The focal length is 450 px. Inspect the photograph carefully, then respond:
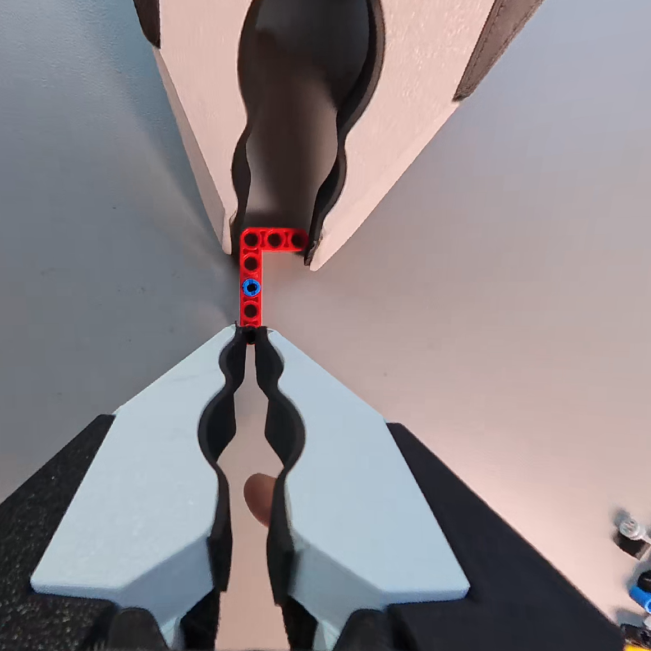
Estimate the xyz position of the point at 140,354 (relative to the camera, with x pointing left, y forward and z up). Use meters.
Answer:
(0.068, 0.157, -0.011)

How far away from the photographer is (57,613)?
0.05 meters

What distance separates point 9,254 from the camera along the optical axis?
0.15 metres

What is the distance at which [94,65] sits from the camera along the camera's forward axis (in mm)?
148

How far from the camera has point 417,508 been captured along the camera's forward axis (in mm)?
76

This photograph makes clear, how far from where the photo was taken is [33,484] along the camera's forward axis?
70 mm

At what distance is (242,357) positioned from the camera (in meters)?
0.12

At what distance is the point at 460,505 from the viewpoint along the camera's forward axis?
0.08m

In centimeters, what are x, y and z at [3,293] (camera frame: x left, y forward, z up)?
(11.4, 14.7, 1.1)

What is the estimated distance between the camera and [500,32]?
10.8cm

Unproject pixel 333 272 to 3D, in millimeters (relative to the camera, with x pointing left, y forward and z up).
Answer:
(-2, 168, 18)

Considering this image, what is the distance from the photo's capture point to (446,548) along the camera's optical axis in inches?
2.74

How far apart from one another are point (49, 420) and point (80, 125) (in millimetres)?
104
